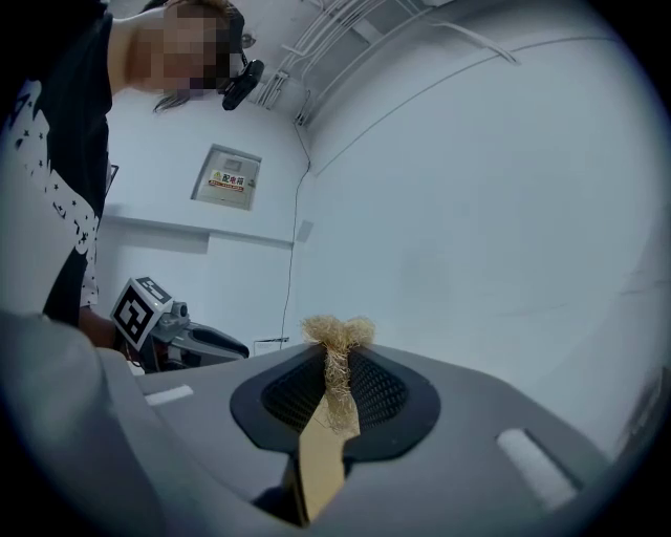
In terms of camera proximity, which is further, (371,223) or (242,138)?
(242,138)

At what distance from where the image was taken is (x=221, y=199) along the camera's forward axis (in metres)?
1.020

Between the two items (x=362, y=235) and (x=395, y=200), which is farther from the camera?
(x=362, y=235)

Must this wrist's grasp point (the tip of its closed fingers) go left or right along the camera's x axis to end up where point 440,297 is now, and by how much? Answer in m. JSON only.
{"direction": "right", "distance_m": 0.392}

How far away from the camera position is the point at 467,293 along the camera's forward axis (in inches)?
17.17

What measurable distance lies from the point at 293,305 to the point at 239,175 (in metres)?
1.187

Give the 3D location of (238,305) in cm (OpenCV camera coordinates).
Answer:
(-68.6, 30.8, 101.2)

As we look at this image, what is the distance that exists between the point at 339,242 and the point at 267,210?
68.5 centimetres

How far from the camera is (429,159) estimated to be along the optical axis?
571 mm

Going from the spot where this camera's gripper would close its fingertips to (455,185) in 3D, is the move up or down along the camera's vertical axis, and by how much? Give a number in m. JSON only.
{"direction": "up", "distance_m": 0.351}

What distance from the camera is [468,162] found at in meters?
0.440

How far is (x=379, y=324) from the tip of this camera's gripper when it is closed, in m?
0.674

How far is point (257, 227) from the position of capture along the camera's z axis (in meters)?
1.144

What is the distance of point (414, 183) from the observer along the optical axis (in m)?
0.628

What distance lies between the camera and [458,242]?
47.4cm

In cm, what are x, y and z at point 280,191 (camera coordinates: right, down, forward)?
(-48.2, -63.5, 130.2)

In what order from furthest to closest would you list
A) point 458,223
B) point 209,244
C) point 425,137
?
point 209,244
point 425,137
point 458,223

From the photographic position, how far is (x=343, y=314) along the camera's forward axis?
0.889 meters

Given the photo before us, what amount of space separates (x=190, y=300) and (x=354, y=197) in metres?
1.306

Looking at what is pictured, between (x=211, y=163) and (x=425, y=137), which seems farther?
(x=211, y=163)

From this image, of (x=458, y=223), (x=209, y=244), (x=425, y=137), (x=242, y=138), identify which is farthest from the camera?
(x=242, y=138)

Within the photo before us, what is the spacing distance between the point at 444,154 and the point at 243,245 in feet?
4.348

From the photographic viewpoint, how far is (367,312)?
76.1cm

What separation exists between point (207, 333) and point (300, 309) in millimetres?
1116

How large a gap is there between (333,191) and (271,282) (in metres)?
0.846

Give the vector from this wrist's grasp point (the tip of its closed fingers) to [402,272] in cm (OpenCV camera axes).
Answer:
(29.5, -1.3, 54.0)

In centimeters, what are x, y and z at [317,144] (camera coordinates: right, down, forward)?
(-18.5, -125.9, 144.9)
